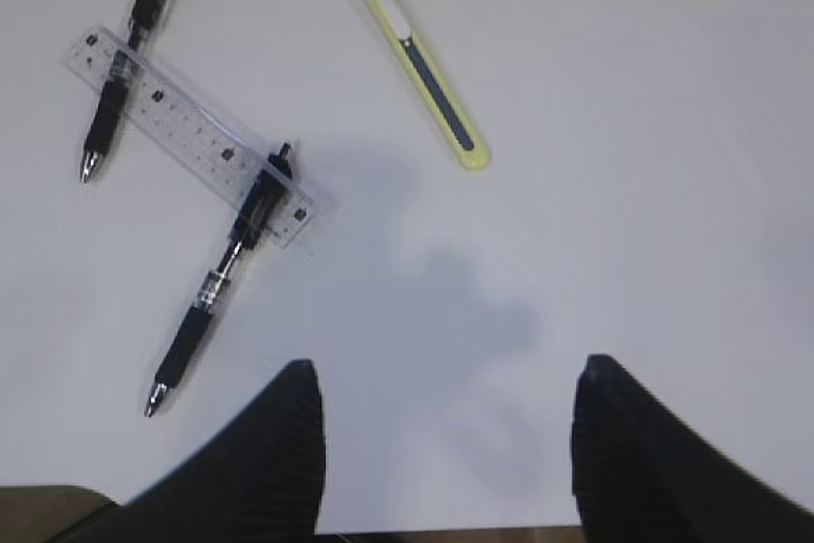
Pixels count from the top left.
If the camera image is displayed rotated a half-turn, which side, right or left, would the yellow knife at (423, 72) be on relative to the ruler at (197, 135)?
=> Left.
To get the ruler at (197, 135) more centred, should the arm rotate the camera a bit left?
=> Yes.
